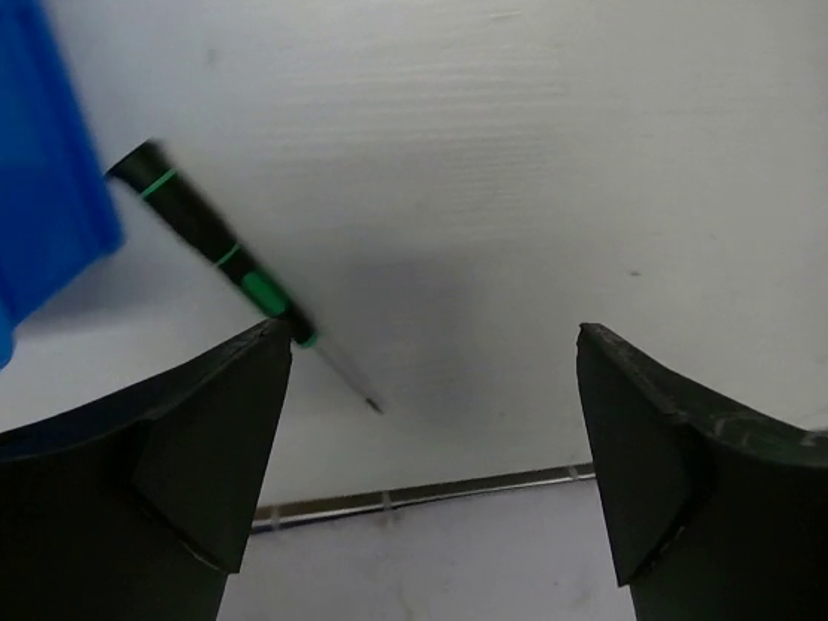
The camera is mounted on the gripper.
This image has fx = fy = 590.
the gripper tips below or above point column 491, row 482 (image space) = Above
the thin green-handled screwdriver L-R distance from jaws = Left by 10.3 cm
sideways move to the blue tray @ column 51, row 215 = Left by 12.3 cm
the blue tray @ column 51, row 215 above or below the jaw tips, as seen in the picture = Above
